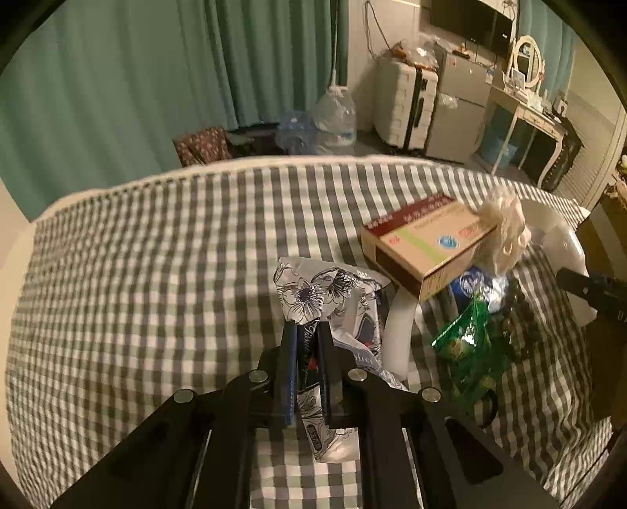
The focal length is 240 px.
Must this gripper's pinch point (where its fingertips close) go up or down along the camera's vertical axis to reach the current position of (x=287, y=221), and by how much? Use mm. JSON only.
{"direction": "up", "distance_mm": 78}

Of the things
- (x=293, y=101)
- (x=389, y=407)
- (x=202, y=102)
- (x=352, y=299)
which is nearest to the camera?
(x=389, y=407)

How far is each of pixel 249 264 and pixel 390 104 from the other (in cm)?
143.4

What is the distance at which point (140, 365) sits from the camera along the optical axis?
15.8 centimetres

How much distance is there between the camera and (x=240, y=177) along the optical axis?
0.261 m

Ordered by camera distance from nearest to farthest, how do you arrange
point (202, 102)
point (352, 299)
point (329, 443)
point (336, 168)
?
point (329, 443)
point (352, 299)
point (336, 168)
point (202, 102)

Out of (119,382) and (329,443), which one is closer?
(329,443)

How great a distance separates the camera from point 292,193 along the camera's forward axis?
24.8cm

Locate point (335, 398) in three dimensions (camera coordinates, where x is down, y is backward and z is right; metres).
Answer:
(0.044, -0.070, 0.010)

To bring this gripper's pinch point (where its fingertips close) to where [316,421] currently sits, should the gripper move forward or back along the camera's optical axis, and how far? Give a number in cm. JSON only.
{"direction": "back", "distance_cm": 2.9}

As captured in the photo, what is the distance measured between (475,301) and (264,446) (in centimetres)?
20.1

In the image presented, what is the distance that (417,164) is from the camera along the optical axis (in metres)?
0.264

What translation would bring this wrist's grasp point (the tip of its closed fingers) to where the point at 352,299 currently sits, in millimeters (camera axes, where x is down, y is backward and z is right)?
(-14, -13, 29)

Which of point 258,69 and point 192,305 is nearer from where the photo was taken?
point 192,305

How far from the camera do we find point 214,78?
43.59 inches

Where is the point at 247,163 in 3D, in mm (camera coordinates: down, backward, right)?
(-126, -272, -73)

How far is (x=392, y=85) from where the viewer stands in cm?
102.6

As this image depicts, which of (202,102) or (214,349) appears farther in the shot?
(202,102)

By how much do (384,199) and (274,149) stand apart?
124.9 centimetres

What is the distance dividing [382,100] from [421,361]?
163.0 cm

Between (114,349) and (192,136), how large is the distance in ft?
4.344

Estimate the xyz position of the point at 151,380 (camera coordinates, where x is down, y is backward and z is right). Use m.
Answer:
(0.097, -0.153, -0.129)

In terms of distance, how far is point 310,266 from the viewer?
148 mm

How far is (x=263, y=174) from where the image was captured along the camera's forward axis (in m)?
0.263

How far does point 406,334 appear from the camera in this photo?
16.6 cm

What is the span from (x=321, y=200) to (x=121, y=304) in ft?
0.763

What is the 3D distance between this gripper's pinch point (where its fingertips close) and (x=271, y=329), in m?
0.058
